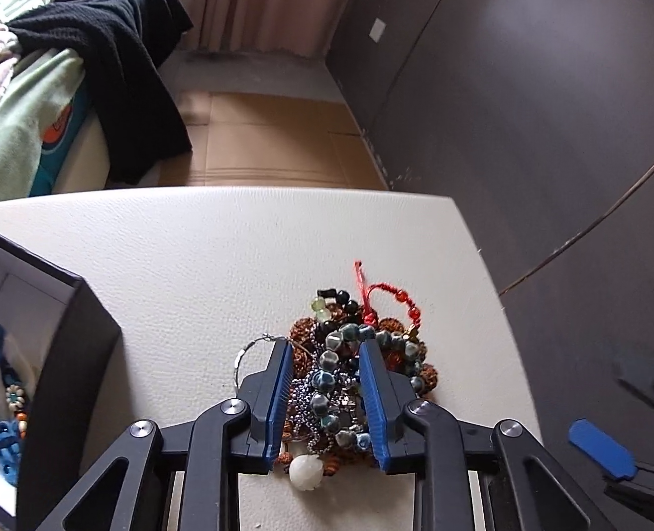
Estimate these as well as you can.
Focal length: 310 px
The point at column 141, row 320 lies at roughly 0.138 m from the camera.
The z-distance from the camera to the black garment seen at column 122, row 53 is 0.373 m.
The point at column 344, row 8 has a depth from the camera of 1.045 m.
